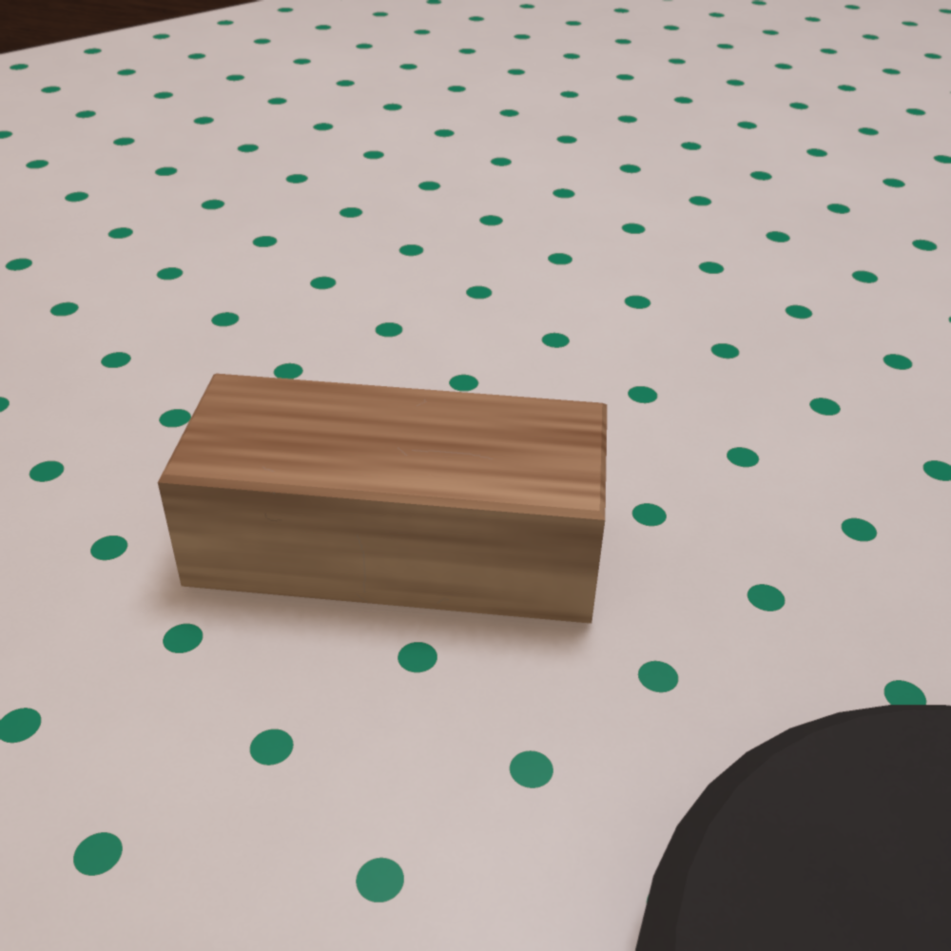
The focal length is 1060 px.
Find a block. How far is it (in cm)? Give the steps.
Position in the image: (391, 496)
Edge pixels: (161, 473), (605, 513)
Size in pixels = sqrt((605 - 161)**2 + (513 - 473)**2) = 446 px
Physical size ~ 8.9 cm
Depth = focal length * physical size / size in pixels = 1060 * 8.9 / 446 = 21.2 cm
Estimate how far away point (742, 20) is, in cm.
54.7
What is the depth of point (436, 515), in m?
0.21
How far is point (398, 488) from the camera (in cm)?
21.1
